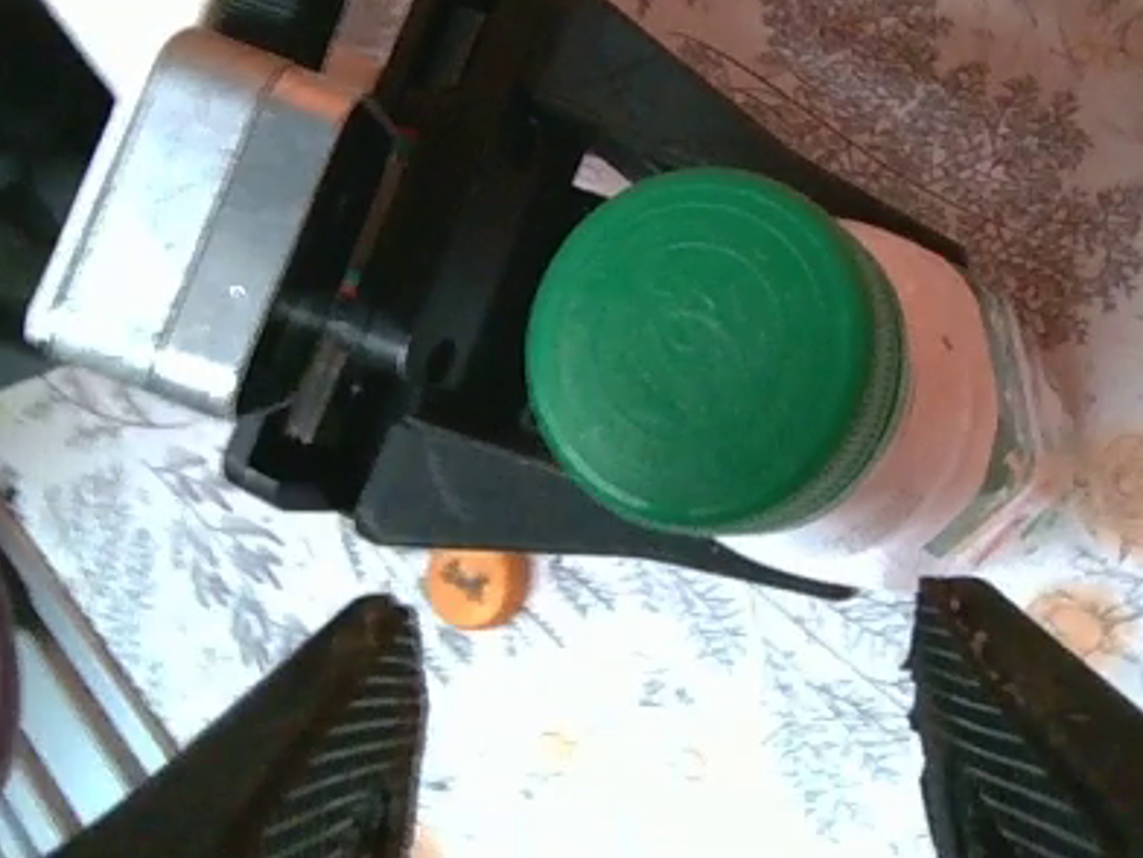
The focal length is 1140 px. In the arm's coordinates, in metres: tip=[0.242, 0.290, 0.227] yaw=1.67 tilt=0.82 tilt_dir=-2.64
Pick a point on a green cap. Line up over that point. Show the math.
Green cap: pixel (712, 345)
Going straight down, the gripper lands at: (995, 591)
Error right in the picture: about -0.001 m
Error up in the picture: about 0.028 m
Picture right, in the arm's axes = (cos(yaw), sin(yaw)) = (cos(1.67), sin(1.67)) = (-0.099, 0.995)
Picture up, in the arm's axes = (-sin(yaw), cos(yaw)) = (-0.995, -0.099)
Move = error right * picture right + error up * picture up = -0.001 * (-0.099, 0.995) + 0.028 * (-0.995, -0.099) = (-0.028, -0.004) m
Target = tip + move = (0.242, 0.290) + (-0.028, -0.004) = (0.214, 0.286) m
Length of the move = sqrt((-0.028)^2 + (-0.004)^2) = 0.028 m
Lined up before moving (within 0.02 m)? 0.028 >= 0.02, so no
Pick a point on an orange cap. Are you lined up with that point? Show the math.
Orange cap: pixel (476, 585)
Going straight down, the gripper lands at: (995, 591)
Error right in the picture: about -0.147 m
Error up in the picture: about 0.003 m
Picture right, in the arm's axes = (cos(yaw), sin(yaw)) = (cos(1.67), sin(1.67)) = (-0.099, 0.995)
Picture up, in the arm's axes = (-sin(yaw), cos(yaw)) = (-0.995, -0.099)
Move = error right * picture right + error up * picture up = -0.147 * (-0.099, 0.995) + 0.003 * (-0.995, -0.099) = (0.012, -0.147) m
Target = tip + move = (0.242, 0.290) + (0.012, -0.147) = (0.254, 0.143) m
Length of the move = sqrt(0.012^2 + (-0.147)^2) = 0.147 m
Lined up (within 0.02 m)? 0.147 >= 0.02, so no
